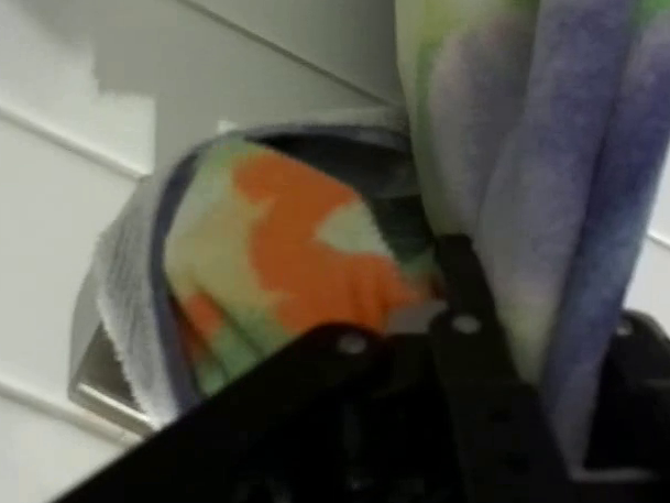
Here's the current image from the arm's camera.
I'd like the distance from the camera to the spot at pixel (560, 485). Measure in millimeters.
85
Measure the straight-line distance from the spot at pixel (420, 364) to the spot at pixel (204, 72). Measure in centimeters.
18.0
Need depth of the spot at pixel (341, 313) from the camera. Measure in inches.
6.2
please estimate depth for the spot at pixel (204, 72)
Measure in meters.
0.277
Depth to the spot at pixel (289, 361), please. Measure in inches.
4.6
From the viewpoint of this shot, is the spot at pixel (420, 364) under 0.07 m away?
no
